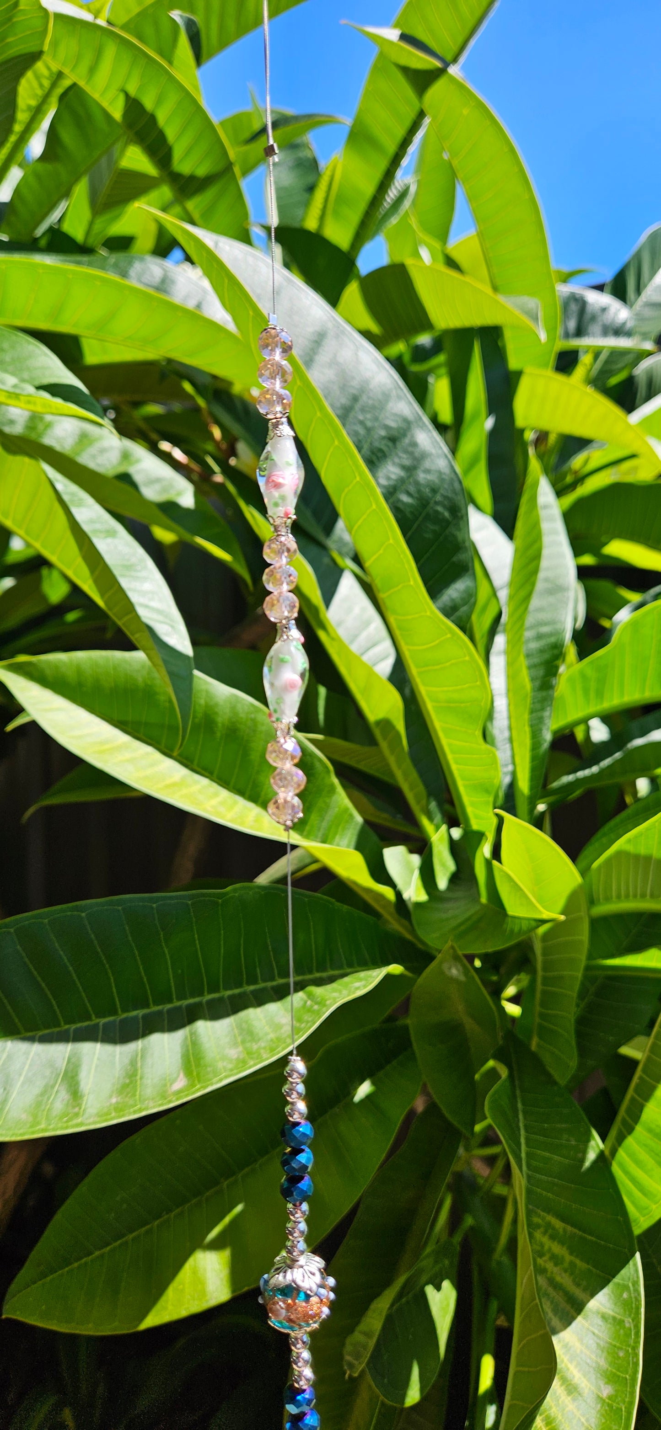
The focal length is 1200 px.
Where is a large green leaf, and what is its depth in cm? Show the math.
Pixel: (387, 567)
Opposite edges: (168, 219), (490, 819)
Apparent size = √((490 − 168)² + (819 − 219)²) = 681 px
Real size ≈ 23.3 cm
Depth = focal length × real size ÷ apparent size = 1200 × 23.3 ÷ 681 = 41.1 cm
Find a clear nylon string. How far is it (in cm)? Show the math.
Pixel: (291, 924)
Opposite edges: (288, 829), (293, 1053)
Apparent size = √((293 − 288)² + (1053 − 829)²) = 224 px
Real size ≈ 6.4 cm
Depth = focal length × real size ÷ apparent size = 1200 × 6.4 ÷ 224 = 34.3 cm
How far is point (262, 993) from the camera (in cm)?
39.4
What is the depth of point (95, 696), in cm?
41.4
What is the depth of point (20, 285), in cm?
40.3
